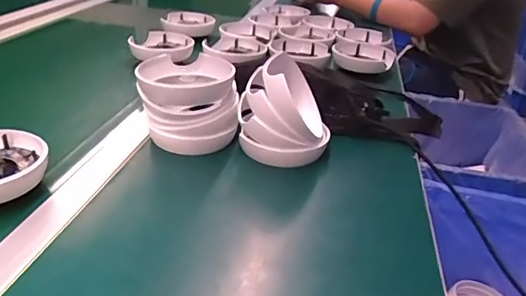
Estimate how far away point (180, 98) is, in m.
0.541
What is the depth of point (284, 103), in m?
0.508
